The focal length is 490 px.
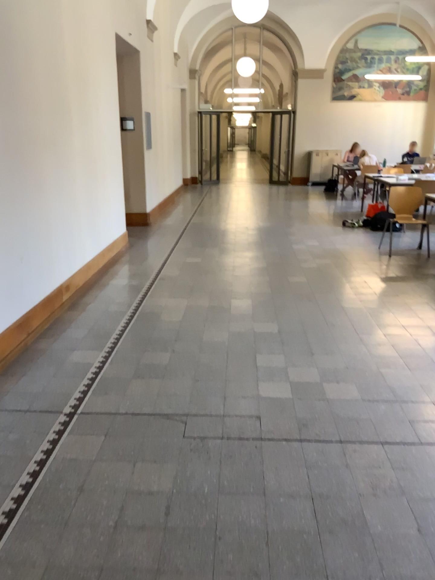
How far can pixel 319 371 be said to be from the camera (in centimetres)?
319

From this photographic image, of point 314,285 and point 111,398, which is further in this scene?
point 314,285

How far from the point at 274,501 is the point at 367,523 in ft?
1.24

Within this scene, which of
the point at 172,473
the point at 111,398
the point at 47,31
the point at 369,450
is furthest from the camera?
the point at 47,31

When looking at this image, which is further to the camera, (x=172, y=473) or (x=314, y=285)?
(x=314, y=285)

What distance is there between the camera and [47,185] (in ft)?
12.9

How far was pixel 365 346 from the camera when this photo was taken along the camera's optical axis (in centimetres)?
357

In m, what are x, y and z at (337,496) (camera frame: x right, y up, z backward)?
(0.52, -0.91, -2.09)

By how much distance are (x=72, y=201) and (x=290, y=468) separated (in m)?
3.25

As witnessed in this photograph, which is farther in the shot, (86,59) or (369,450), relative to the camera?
(86,59)

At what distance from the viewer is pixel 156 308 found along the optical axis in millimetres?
4320

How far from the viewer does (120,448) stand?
7.86 ft

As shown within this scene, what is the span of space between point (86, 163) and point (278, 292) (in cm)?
235

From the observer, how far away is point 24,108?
3.48m

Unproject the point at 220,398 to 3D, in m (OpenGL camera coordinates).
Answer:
(0.02, -0.68, -2.87)

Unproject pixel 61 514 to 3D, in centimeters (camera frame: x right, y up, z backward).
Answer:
(-63, -94, -198)

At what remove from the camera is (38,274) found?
3.76m

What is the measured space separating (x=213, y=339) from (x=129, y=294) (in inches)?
50.1

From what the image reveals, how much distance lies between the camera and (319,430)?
255 centimetres

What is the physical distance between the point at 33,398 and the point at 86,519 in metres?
1.08

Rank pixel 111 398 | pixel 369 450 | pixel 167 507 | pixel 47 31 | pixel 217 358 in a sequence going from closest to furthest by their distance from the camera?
1. pixel 167 507
2. pixel 369 450
3. pixel 111 398
4. pixel 217 358
5. pixel 47 31

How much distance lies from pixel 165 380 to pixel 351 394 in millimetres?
1141

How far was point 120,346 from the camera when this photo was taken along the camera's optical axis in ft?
11.7
